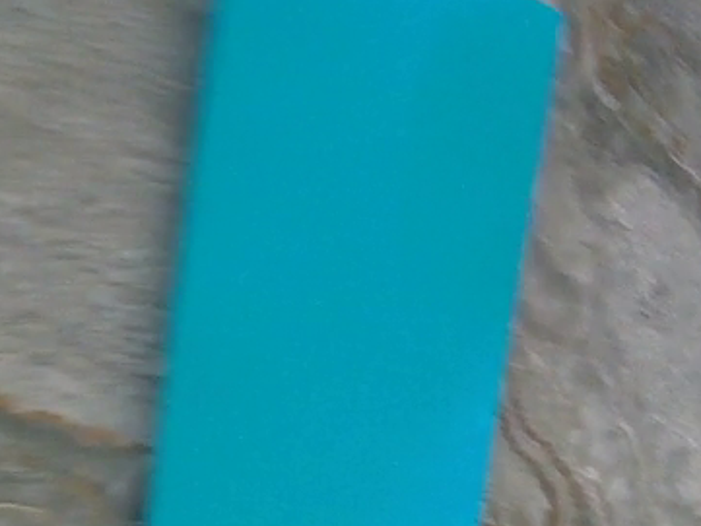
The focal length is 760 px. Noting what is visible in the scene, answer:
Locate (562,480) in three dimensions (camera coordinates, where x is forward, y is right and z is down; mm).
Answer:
(236, 68, 70)

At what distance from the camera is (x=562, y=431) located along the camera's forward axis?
0.236 meters

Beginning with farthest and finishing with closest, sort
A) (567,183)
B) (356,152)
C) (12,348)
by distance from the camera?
(567,183), (356,152), (12,348)

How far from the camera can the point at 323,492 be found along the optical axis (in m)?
0.193

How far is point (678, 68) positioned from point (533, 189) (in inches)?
3.08

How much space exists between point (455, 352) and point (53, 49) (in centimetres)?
12.3

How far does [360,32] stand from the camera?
0.631ft

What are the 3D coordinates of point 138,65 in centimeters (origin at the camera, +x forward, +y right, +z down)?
(18.2, -4.8, -4.5)

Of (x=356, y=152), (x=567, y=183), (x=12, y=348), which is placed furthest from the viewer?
(x=567, y=183)

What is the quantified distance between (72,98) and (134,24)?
0.073 ft

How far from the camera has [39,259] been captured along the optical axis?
17.4 cm

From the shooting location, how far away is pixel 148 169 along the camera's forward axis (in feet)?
0.603

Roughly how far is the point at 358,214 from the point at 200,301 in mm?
45

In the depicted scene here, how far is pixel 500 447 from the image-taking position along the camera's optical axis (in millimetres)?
226

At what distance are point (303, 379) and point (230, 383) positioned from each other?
19 mm

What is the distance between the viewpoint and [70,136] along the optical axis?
0.177 metres

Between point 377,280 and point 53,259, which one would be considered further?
point 377,280

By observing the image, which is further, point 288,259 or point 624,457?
point 624,457

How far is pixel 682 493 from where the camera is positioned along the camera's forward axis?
25.9cm

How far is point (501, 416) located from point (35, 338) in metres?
0.130

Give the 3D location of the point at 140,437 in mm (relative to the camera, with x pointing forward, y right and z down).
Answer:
(184, -50, 42)

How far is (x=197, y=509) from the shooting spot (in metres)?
0.179

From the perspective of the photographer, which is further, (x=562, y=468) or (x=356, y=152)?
(x=562, y=468)
